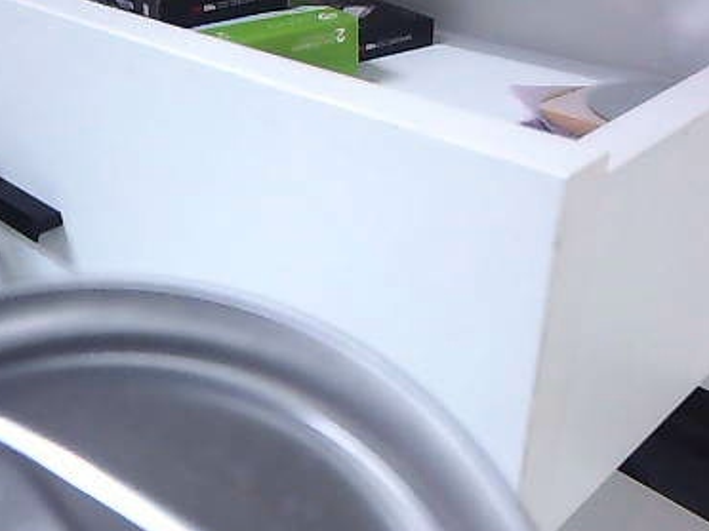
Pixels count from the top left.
How far is the green box at [290, 39] from the point at [6, 273]? Use mm. No need to be exact. Just the number.
262

Estimate how far the point at [669, 12] lies from the point at [525, 113] in the physical scene. Use mm. No need to be exact. Just the number.
125

Estimate the camera's range to the green box at [290, 39]. Use mm. No need to be exact. Just the number.
571

In this image, is the point at [652, 77] over 1000 millimeters away from the camera?
nope

Please report the distance between the lens and the point at [525, 113]. Use mm. No need to be exact. Just the number.
553

the depth at the point at [570, 10]? Use mm. No need to be exact. Just the number.
635

How much more remote from the camera is the point at [669, 12] than the point at [6, 273]? Use mm. No need to be exact. Just the number.
191

